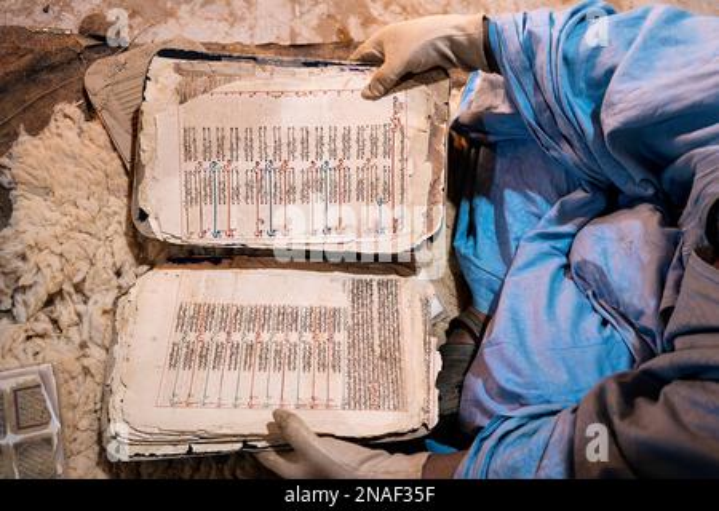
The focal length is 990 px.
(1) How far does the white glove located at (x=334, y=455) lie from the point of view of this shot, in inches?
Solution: 34.6 inches
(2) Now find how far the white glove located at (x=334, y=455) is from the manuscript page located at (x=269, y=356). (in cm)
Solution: 11.3 centimeters
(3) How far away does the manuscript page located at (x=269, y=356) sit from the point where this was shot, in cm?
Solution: 92.3 centimeters
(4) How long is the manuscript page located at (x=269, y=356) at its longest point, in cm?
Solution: 30.3 centimeters
